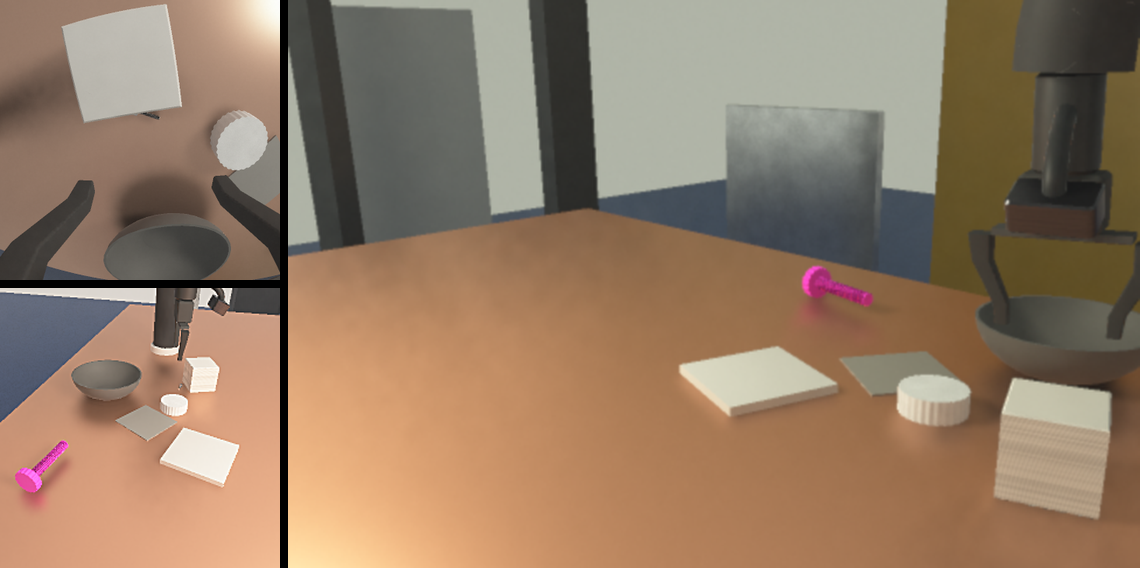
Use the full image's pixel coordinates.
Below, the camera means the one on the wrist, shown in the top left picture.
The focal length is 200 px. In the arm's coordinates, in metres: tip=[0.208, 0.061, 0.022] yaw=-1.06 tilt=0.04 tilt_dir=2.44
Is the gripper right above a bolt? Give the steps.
Bolt: pixel (150, 115)
Spot straight below the gripper: (149, 127)
Gap right in the image ~ 0.000 m
Gap up in the image ~ 0.014 m
Image right, in the arm's axes = (cos(yaw), sin(yaw)) = (cos(-1.06), sin(-1.06)) = (0.489, -0.872)
Image up, in the arm's axes = (-sin(yaw), cos(yaw)) = (0.872, 0.489)
Move = gap right * image right + gap up * image up = 0.000 * (0.489, -0.872) + 0.014 * (0.872, 0.489) = (0.012, 0.007) m
New position = tip + move = (0.208, 0.061) + (0.012, 0.007) = (0.220, 0.068) m
Length of the move = sqrt(0.012**2 + 0.007**2) = 0.014 m
Lined up (within 0.02 m)? 0.014 < 0.02, so yes
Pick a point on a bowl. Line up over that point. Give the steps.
Bowl: pixel (167, 249)
Spot straight below the gripper: (149, 127)
Gap right in the image ~ 0.029 m
Gap up in the image ~ -0.189 m
Image right, in the arm's axes = (cos(yaw), sin(yaw)) = (cos(-1.06), sin(-1.06)) = (0.489, -0.872)
Image up, in the arm's axes = (-sin(yaw), cos(yaw)) = (0.872, 0.489)
Move = gap right * image right + gap up * image up = 0.029 * (0.489, -0.872) + (-0.189) * (0.872, 0.489) = (-0.151, -0.118) m
New position = tip + move = (0.208, 0.061) + (-0.151, -0.118) = (0.057, -0.057) m
Length of the move = sqrt((-0.151)**2 + (-0.118)**2) = 0.192 m
Lined up to begin with (within 0.02 m)? 0.192 >= 0.02, so no
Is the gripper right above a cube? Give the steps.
Cube: pixel (123, 63)
Spot straight below the gripper: (149, 127)
Gap right in the image ~ -0.017 m
Gap up in the image ~ 0.063 m
Image right, in the arm's axes = (cos(yaw), sin(yaw)) = (cos(-1.06), sin(-1.06)) = (0.489, -0.872)
Image up, in the arm's axes = (-sin(yaw), cos(yaw)) = (0.872, 0.489)
Move = gap right * image right + gap up * image up = -0.017 * (0.489, -0.872) + 0.063 * (0.872, 0.489) = (0.047, 0.046) m
New position = tip + move = (0.208, 0.061) + (0.047, 0.046) = (0.255, 0.107) m
Length of the move = sqrt(0.047**2 + 0.046**2) = 0.066 m
Lined up (within 0.02 m)? 0.066 >= 0.02, so no
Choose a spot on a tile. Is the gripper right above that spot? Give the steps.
Tile: pixel (266, 173)
Spot straight below the gripper: (149, 127)
Gap right in the image ~ 0.146 m
Gap up in the image ~ -0.059 m
Image right, in the arm's axes = (cos(yaw), sin(yaw)) = (cos(-1.06), sin(-1.06)) = (0.489, -0.872)
Image up, in the arm's axes = (-sin(yaw), cos(yaw)) = (0.872, 0.489)
Move = gap right * image right + gap up * image up = 0.146 * (0.489, -0.872) + (-0.059) * (0.872, 0.489) = (0.020, -0.156) m
New position = tip + move = (0.208, 0.061) + (0.020, -0.156) = (0.228, -0.095) m
Length of the move = sqrt(0.020**2 + (-0.156)**2) = 0.157 m
Lined up (within 0.02 m)? 0.157 >= 0.02, so no
